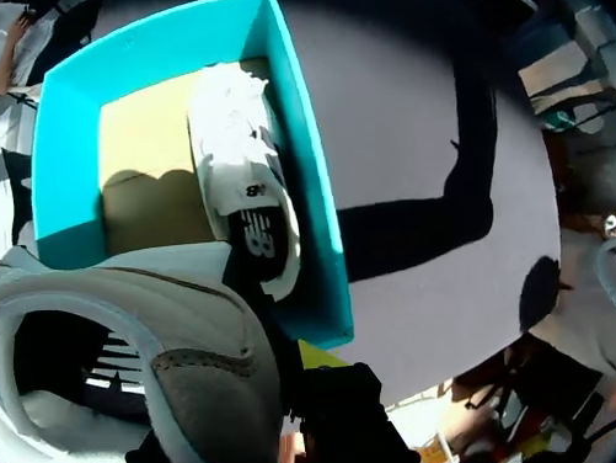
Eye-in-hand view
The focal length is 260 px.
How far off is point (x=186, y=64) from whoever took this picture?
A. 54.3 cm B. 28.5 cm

B

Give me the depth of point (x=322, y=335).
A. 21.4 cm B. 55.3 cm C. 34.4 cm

A

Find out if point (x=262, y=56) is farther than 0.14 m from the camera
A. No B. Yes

B

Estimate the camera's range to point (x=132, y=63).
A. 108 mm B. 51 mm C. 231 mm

C

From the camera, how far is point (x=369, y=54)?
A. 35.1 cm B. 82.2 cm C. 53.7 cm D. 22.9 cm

A

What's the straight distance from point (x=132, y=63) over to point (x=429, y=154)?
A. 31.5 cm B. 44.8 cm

B

